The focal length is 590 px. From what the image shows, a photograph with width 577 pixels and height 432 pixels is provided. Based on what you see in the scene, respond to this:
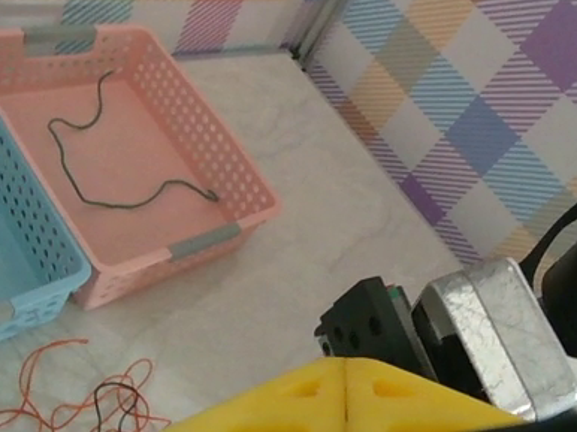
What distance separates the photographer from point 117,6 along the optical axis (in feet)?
2.372

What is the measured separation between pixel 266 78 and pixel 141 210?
1.130ft

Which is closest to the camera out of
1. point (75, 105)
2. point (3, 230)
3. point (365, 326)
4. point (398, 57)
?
point (365, 326)

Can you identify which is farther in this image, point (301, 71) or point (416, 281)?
point (301, 71)

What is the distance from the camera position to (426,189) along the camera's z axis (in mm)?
918

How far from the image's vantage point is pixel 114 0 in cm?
71.5

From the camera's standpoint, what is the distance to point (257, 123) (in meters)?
0.814

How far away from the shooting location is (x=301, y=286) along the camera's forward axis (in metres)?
0.673

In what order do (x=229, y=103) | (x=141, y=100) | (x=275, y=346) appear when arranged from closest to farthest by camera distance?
(x=275, y=346) < (x=141, y=100) < (x=229, y=103)

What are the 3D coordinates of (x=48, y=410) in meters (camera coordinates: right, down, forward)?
(-0.186, 0.151, 0.488)

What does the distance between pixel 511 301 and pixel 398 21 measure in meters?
0.803

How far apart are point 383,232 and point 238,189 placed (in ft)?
0.765

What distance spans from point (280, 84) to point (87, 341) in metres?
0.503

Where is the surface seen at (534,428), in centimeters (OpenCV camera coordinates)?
(2.7, 2.3, 6.4)

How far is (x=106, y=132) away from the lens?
26.74 inches

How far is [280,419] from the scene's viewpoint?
0.242 feet

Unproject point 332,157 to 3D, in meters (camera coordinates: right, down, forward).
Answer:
(0.064, -0.085, 0.841)

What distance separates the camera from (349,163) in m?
0.849

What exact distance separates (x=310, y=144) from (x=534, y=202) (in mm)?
325

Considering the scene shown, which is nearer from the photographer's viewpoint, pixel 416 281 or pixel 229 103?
pixel 416 281

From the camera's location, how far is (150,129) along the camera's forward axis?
71.2 cm

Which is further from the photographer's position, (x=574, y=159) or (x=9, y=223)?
(x=574, y=159)

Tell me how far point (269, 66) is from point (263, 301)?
42.4 centimetres
